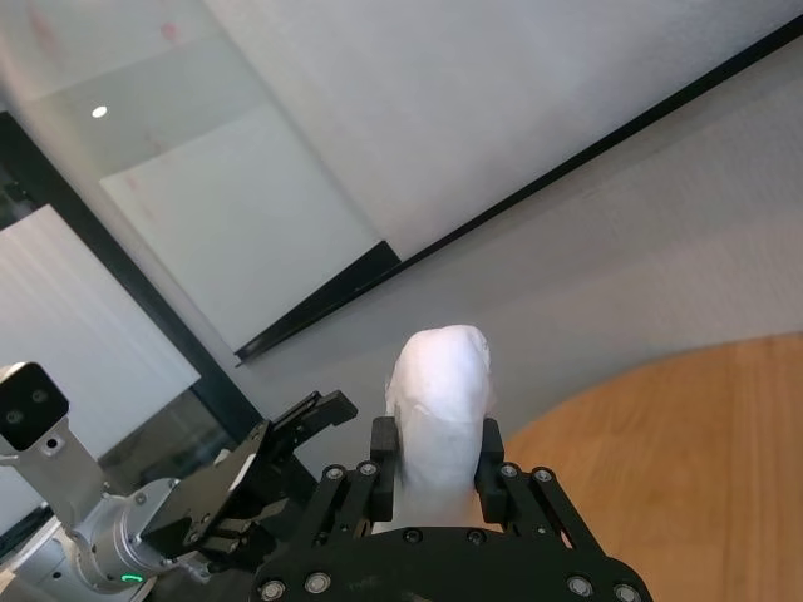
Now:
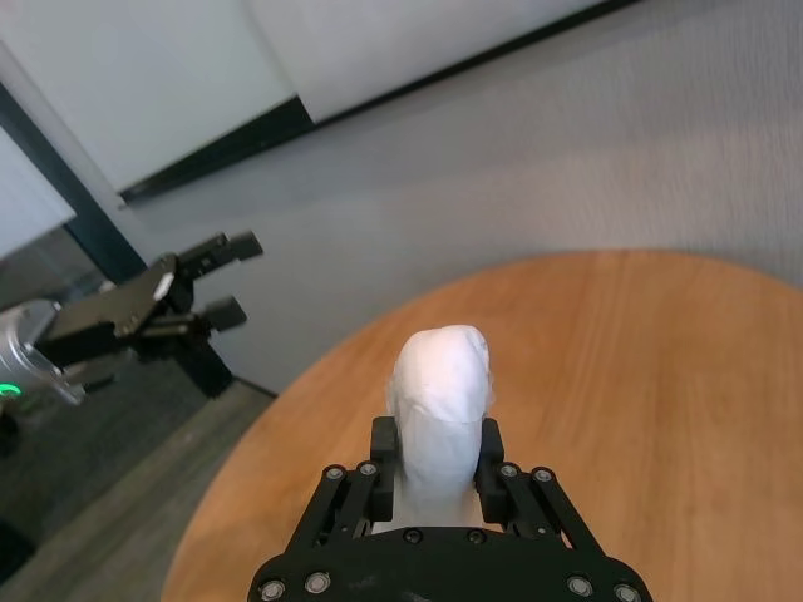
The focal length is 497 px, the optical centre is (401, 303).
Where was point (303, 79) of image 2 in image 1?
[388, 225]
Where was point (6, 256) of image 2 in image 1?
[145, 423]
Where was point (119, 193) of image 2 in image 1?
[236, 353]
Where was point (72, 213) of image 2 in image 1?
[198, 377]
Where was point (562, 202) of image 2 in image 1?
[677, 297]
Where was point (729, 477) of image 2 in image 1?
out of view
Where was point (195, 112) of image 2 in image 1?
[296, 271]
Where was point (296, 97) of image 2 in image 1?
[383, 242]
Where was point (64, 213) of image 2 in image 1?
[191, 377]
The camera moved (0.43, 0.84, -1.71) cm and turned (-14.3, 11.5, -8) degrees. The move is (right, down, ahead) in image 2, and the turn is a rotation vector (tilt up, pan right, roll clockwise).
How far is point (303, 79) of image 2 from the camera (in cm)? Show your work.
Match in image 1: (388, 225)
Lens distortion: small
Corrected for the turn = (388, 225) rotated by (14.3, -11.5, 8) degrees = (303, 77)
Disparity in y = 77 - 79 = -2 px, too small to triangulate
Depth by eye ~ 68.1 cm
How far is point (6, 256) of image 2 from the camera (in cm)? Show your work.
Match in image 1: (145, 423)
Lens distortion: small
Corrected for the turn = (145, 423) rotated by (14.3, -11.5, 8) degrees = (2, 256)
Disparity in x = 2 - 6 = -4 px, too small to triangulate
Depth by eye ~ 195.6 cm
